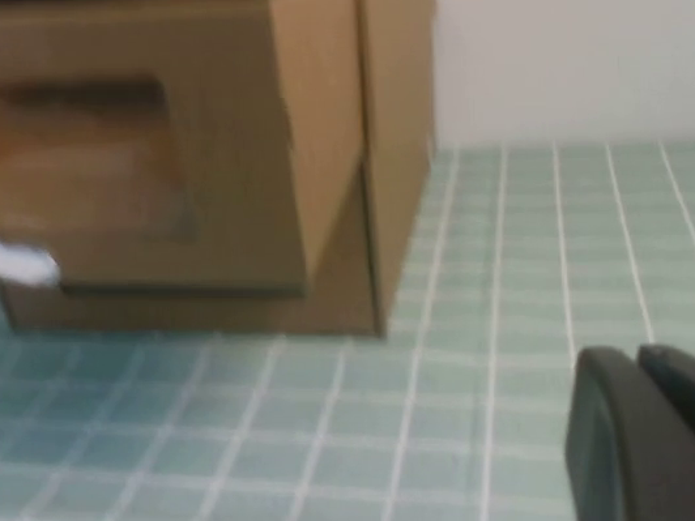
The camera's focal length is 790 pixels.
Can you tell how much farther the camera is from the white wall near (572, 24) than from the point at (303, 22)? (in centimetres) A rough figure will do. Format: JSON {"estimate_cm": 42}
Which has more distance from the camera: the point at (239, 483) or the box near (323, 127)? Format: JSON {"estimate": "point at (239, 483)"}
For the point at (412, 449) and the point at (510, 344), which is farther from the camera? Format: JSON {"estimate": "point at (510, 344)"}
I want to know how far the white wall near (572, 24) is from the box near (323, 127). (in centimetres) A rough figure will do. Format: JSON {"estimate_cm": 47}
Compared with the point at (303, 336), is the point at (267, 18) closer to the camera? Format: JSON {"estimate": true}
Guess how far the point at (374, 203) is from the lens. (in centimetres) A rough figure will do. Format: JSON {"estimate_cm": 49}
